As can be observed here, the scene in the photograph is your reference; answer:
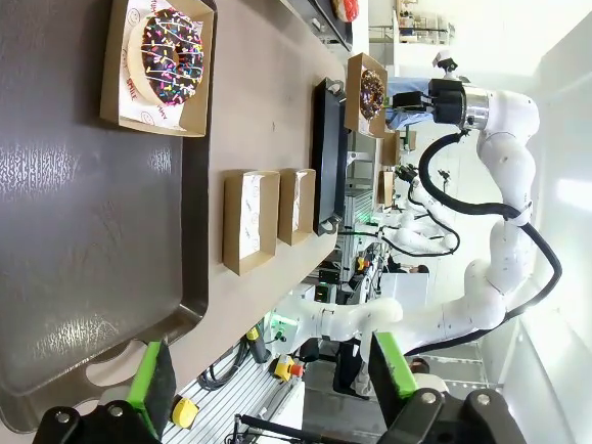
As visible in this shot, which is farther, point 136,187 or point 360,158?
point 360,158

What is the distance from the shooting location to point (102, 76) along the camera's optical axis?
27.5 cm

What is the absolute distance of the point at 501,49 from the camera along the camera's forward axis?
3.657m

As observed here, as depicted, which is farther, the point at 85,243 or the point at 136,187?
the point at 136,187

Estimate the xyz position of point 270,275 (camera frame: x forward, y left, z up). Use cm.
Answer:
(72.0, 5.0, -10.5)

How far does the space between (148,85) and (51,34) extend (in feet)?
0.328

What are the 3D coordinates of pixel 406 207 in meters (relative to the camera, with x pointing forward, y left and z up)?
(2.951, -0.906, 0.122)

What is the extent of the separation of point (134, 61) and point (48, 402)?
296 mm

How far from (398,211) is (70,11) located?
2.909 m

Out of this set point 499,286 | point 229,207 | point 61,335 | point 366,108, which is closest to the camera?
point 61,335

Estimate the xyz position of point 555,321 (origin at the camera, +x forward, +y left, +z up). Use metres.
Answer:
(2.855, -2.498, -0.940)

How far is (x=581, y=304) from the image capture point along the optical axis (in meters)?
2.463

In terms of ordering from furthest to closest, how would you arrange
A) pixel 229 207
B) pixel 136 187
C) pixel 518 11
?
pixel 518 11 → pixel 229 207 → pixel 136 187

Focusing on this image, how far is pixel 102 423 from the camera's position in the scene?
80 mm

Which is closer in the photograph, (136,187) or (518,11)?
(136,187)

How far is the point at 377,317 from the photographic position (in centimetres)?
108.4

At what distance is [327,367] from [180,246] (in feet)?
12.450

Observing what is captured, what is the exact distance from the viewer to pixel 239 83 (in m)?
0.524

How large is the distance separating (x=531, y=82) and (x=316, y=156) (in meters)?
4.177

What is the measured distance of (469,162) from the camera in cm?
427.8

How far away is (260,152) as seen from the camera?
0.618 m

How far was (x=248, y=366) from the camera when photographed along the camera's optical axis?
1.008m

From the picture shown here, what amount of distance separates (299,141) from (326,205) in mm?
237
